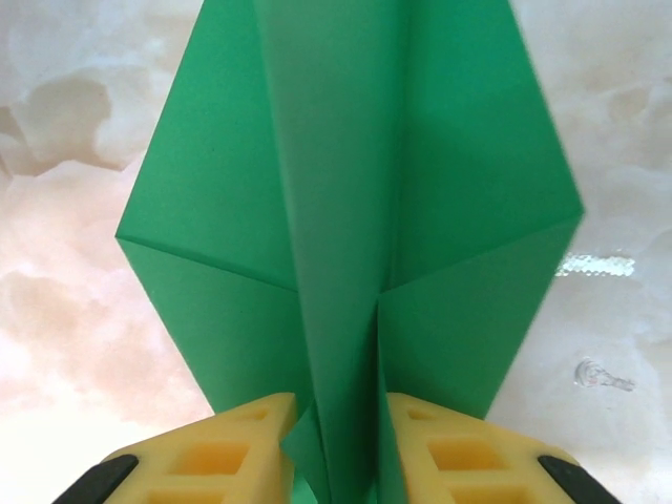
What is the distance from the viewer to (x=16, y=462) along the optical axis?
0.123 metres

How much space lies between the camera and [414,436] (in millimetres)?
69

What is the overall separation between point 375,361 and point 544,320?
1.87 inches

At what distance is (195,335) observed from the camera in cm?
9.2

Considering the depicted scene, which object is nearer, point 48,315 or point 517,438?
point 517,438

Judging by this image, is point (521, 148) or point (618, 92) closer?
point (521, 148)

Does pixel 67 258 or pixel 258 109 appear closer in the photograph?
pixel 258 109

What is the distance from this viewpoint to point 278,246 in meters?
0.086

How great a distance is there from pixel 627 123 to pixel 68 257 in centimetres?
15.4

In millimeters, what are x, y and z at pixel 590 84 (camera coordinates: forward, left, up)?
(102, -63, 43)

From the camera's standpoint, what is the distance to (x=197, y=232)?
3.44 inches

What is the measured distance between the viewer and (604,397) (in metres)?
0.105

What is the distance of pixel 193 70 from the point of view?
0.083 m

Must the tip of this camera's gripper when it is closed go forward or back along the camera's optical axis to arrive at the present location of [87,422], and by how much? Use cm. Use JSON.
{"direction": "forward", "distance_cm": 2.7}

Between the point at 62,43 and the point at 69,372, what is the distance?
0.308ft

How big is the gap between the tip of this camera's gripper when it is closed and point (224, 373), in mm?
28

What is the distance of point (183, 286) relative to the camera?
0.294ft

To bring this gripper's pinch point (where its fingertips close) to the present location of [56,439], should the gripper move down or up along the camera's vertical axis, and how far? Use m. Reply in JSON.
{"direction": "down", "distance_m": 0.019}

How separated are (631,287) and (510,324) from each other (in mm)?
43

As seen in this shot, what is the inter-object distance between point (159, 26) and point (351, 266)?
0.088 metres

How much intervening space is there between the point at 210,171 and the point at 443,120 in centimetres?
4.9

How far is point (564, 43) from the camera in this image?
0.102 m

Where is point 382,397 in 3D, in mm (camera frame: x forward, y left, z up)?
(86, -10, -29)

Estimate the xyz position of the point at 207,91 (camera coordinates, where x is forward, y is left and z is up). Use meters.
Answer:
(0.083, 0.026, 0.033)

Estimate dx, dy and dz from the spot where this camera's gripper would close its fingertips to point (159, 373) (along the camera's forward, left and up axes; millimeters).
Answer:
(24, 51, 2)
